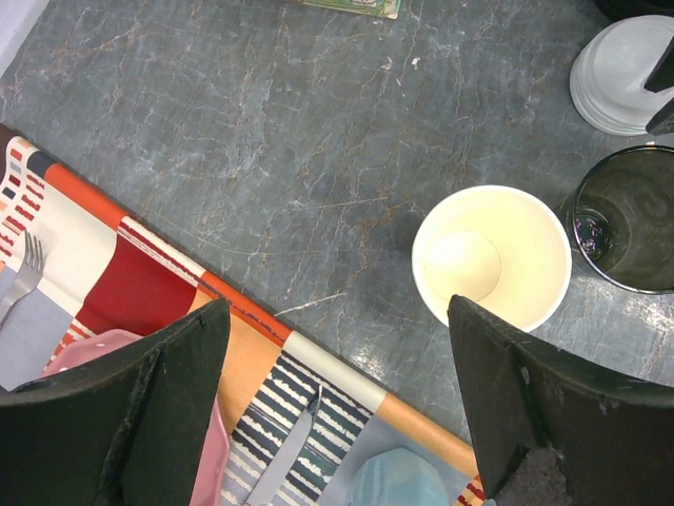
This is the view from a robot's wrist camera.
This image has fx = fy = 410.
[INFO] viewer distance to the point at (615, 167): 26.0 centimetres
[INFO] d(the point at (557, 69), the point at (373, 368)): 29.6 centimetres
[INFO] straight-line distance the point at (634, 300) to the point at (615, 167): 12.7 centimetres
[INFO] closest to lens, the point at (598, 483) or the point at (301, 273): the point at (598, 483)
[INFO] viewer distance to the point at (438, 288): 34.0 centimetres
